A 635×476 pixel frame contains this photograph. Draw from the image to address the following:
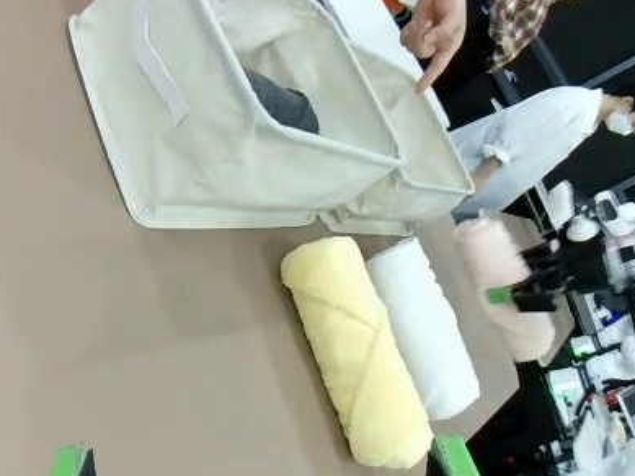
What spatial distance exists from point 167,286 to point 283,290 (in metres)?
0.151

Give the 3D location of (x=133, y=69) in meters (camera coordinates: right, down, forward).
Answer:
(-0.142, -0.136, 0.439)

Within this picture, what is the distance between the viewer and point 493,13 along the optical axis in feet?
9.449

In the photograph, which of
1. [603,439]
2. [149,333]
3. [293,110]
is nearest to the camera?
[149,333]

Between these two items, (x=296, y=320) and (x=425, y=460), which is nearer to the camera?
(x=296, y=320)

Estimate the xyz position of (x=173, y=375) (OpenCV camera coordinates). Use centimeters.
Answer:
(-10.1, 9.7, 40.2)

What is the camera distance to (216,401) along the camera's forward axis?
16.72 inches

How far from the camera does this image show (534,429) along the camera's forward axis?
6.250 ft

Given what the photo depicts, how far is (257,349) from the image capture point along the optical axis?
49.4 cm

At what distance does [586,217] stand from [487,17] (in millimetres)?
2600

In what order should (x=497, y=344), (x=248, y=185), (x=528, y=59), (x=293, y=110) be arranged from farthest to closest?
(x=528, y=59) → (x=497, y=344) → (x=293, y=110) → (x=248, y=185)

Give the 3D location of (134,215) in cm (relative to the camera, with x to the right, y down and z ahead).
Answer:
(-14.0, -1.8, 44.1)

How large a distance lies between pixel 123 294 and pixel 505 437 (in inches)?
75.61

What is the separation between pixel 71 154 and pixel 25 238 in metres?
0.094

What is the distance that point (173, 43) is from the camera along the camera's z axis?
41.6 cm

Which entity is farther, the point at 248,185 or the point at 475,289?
the point at 475,289

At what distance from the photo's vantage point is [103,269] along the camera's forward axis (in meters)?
0.393

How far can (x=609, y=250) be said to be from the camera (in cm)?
69.4

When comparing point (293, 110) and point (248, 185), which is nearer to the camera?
point (248, 185)

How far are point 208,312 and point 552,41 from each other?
15.822 ft

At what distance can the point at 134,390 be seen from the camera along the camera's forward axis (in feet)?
1.205

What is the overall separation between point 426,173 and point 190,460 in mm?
653

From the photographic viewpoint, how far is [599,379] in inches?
76.34
